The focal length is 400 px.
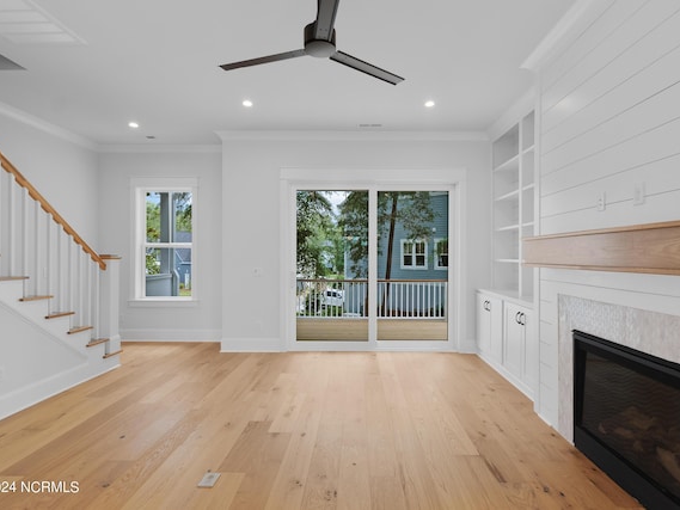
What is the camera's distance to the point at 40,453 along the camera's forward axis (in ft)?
8.52

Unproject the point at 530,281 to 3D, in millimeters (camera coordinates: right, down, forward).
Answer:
(1985, 275, 4141)

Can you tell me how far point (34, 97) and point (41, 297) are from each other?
2.09m

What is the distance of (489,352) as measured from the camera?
178 inches

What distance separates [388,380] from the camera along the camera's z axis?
3.99m

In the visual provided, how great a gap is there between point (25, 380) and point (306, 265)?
9.81 ft

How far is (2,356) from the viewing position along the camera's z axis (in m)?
3.21

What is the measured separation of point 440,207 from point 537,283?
2.30 meters

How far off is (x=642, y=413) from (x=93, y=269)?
4.82 m

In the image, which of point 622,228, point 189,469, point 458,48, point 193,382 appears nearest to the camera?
point 622,228

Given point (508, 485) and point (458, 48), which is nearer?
point (508, 485)

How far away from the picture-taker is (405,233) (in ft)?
17.2

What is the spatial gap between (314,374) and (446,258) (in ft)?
7.51

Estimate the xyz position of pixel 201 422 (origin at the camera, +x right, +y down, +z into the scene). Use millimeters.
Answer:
(-1020, 1236, 3030)

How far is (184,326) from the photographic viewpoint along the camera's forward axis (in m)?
5.81

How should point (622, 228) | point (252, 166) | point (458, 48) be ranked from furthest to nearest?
point (252, 166) → point (458, 48) → point (622, 228)

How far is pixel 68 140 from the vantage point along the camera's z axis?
17.4 feet

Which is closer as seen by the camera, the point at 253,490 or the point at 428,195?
the point at 253,490

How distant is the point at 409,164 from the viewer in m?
5.10

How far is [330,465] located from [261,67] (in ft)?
9.88

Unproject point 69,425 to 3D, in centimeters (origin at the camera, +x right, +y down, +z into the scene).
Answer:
(-194, 123, 300)

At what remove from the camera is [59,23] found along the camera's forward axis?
109 inches

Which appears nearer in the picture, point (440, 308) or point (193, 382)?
point (193, 382)
